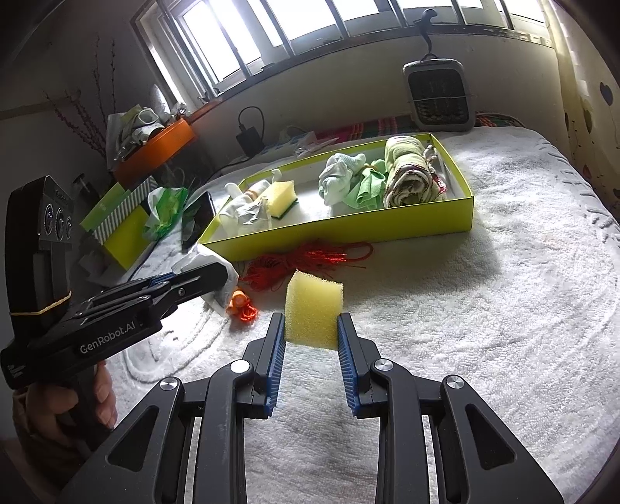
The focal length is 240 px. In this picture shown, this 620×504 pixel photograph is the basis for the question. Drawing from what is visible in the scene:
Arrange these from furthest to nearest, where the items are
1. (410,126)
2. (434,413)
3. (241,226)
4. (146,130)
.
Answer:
1. (146,130)
2. (410,126)
3. (241,226)
4. (434,413)

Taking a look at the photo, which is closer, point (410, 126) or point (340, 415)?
point (340, 415)

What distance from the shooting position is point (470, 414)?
1.97 inches

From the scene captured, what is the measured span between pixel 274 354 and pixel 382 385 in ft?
0.14

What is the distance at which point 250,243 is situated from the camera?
0.22 metres

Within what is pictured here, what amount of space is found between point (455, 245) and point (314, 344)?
0.14 meters

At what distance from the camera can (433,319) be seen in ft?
0.44

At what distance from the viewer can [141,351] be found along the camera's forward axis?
8.78 inches

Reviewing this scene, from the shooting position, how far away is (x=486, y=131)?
258 mm

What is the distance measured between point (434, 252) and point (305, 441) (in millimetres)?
159

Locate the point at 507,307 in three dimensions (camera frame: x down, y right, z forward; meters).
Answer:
(0.030, 0.128, 0.111)

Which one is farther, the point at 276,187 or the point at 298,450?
the point at 276,187

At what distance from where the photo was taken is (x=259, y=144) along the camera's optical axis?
53.2 cm

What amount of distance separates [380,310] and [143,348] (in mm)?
269

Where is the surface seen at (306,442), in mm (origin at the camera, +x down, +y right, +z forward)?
(107, -1, 111)

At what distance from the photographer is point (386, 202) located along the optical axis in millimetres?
186

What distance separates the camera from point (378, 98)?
439 mm

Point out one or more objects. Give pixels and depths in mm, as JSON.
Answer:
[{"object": "yellow sponge", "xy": [313, 306], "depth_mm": 115}]
